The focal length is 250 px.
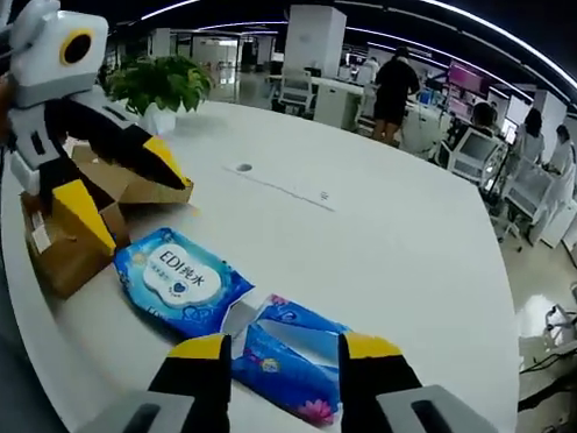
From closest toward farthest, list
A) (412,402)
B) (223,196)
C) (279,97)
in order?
(412,402)
(223,196)
(279,97)

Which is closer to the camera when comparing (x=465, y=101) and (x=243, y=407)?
(x=243, y=407)

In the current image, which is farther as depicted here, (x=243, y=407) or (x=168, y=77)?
(x=168, y=77)

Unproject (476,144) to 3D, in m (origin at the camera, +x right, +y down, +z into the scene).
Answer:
(1.729, -0.684, 1.701)

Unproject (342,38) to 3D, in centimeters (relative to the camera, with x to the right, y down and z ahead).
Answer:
(130.1, -426.5, 464.2)

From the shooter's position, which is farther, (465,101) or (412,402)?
(465,101)

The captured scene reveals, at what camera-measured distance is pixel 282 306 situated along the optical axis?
24.9 cm

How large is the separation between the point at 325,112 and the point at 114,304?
318.1cm

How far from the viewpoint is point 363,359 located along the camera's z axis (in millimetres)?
78

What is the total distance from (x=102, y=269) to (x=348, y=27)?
7.01m

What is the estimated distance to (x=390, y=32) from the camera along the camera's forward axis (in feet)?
14.70

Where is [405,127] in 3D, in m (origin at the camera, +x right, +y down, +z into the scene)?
(1.376, -1.063, 2.528)

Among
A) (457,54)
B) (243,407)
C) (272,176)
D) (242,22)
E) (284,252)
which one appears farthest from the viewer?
(242,22)

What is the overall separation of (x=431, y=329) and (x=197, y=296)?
1.046 feet

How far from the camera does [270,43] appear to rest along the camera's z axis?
5.07 m

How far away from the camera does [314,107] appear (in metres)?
3.08

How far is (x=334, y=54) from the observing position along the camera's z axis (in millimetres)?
4651

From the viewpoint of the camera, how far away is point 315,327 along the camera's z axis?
222 millimetres

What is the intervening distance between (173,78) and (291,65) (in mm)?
5176

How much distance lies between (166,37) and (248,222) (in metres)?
6.99

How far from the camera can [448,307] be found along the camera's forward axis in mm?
313

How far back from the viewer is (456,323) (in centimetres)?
29.0

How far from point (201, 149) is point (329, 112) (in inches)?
105.45
